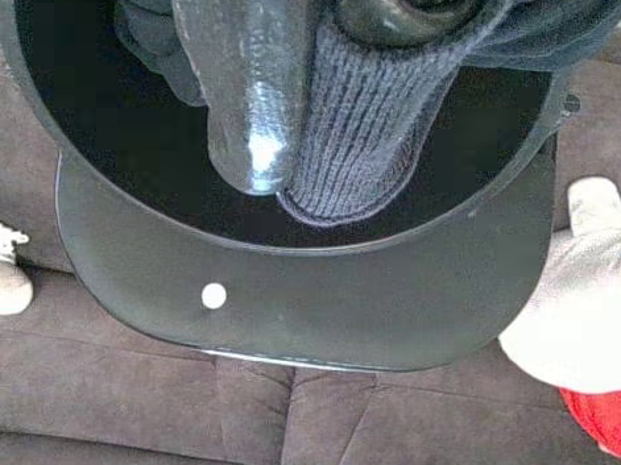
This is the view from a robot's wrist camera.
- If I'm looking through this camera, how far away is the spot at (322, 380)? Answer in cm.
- around 89.4 cm
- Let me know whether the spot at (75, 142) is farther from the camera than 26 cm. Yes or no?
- yes
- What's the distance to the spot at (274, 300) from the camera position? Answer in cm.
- around 41.5 cm
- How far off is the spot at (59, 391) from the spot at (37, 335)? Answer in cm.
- around 10.1 cm
